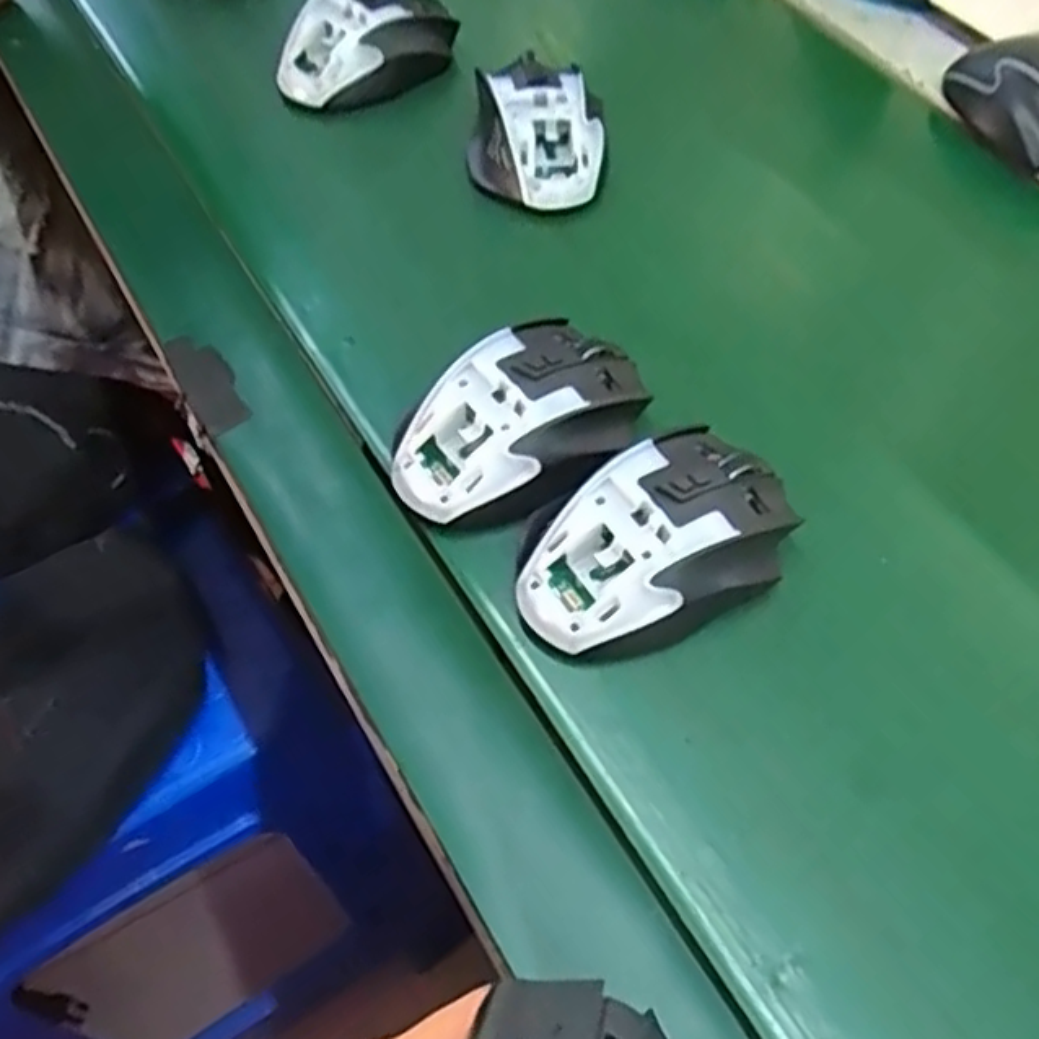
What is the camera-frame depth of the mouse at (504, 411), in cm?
38.9
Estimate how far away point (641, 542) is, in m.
0.34
